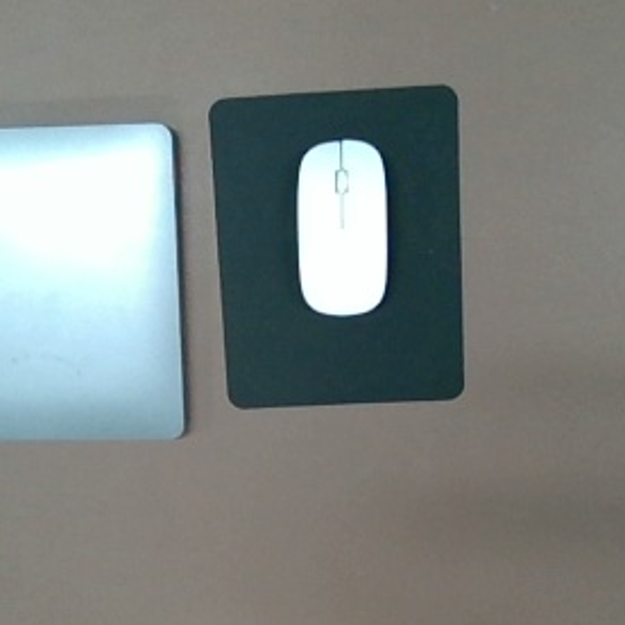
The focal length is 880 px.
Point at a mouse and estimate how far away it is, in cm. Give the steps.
Location: (340, 173)
Endpoints: (343, 139), (343, 315)
Size in the image = 315 - 139 = 176 px
Physical size ≈ 11.5 cm
Distance = focal length * physical size / size in the image = 880 * 11.5 / 176 = 57.5 cm
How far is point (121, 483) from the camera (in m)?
0.632
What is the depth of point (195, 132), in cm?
58.4
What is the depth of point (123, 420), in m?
0.618
